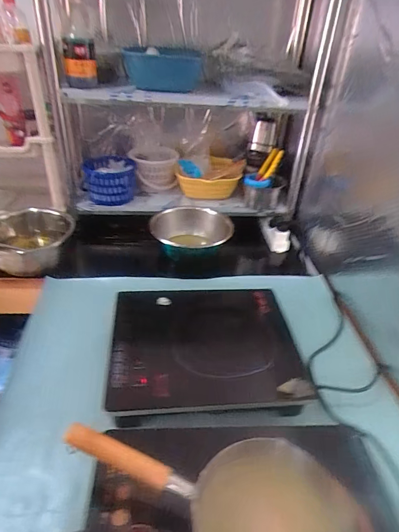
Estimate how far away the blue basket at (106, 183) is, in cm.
122.5
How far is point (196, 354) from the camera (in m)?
0.74
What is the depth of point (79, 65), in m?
0.97
